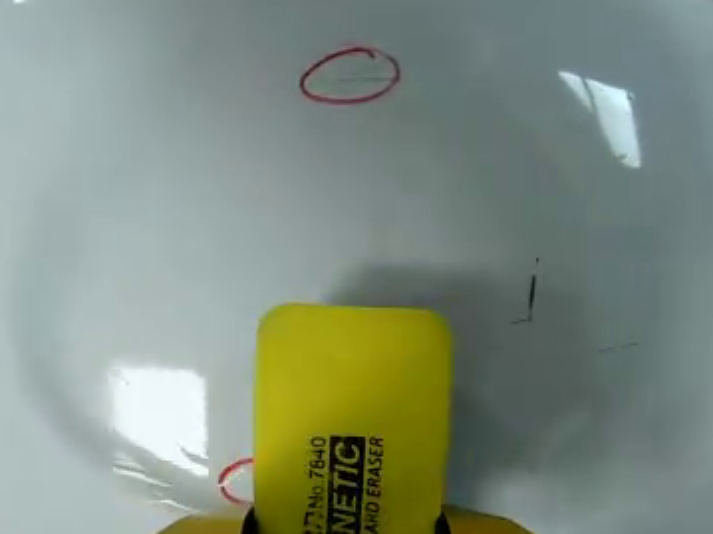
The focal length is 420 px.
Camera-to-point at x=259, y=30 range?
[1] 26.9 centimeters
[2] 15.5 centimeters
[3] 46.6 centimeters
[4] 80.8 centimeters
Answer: 2
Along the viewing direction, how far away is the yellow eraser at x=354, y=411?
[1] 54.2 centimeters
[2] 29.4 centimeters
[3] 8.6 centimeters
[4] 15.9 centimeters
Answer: 3
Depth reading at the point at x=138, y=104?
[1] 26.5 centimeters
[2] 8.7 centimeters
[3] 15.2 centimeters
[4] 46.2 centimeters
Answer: 3
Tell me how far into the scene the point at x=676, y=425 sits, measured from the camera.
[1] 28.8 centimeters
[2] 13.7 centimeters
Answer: 2
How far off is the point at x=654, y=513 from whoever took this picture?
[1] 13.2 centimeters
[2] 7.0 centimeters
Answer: 1
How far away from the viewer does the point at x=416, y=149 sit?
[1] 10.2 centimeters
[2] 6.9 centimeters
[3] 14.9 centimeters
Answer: 3
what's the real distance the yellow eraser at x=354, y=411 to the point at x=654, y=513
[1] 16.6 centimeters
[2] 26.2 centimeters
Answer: 1
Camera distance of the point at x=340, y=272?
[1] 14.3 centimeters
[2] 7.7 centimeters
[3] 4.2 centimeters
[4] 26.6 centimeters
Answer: 1
